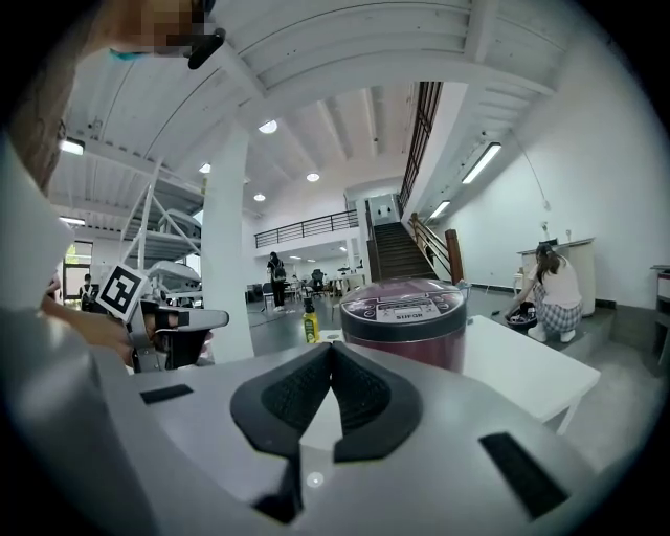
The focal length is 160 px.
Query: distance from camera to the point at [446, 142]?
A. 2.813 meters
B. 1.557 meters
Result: B
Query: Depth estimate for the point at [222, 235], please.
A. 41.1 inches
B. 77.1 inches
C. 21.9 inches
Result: A
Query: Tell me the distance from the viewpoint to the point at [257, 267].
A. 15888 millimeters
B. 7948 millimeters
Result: B
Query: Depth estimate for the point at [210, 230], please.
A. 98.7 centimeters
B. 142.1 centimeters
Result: A
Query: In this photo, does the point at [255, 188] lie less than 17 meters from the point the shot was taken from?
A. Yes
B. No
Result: A
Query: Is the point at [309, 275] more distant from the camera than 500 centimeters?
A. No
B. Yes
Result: B
